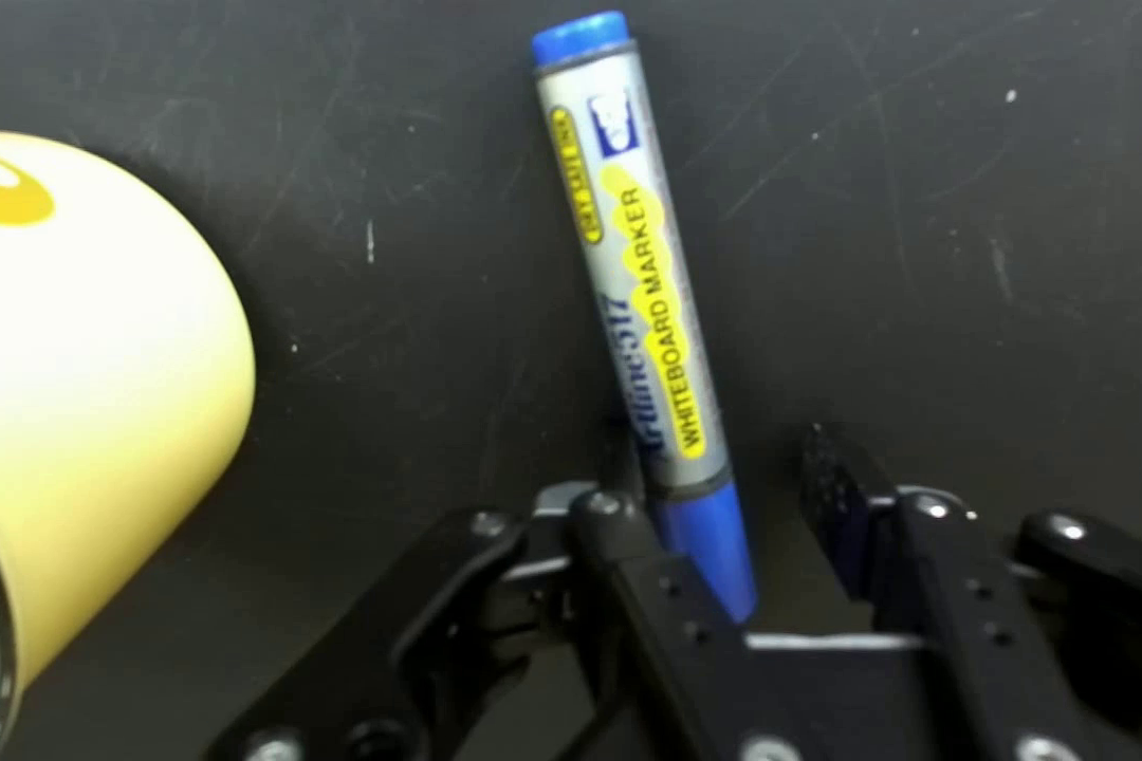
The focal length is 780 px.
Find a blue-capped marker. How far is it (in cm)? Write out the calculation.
Pixel: (644, 285)
Endpoints: (605, 333), (696, 312)
Apparent size = √((696 − 605)² + (333 − 312)²) = 93 px
Real size ≈ 1.8 cm
Distance from the camera = focal length × real size ÷ apparent size = 780 × 1.8 ÷ 93 = 15.1 cm
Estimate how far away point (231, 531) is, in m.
0.187
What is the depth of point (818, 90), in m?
0.147
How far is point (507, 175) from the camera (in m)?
0.154
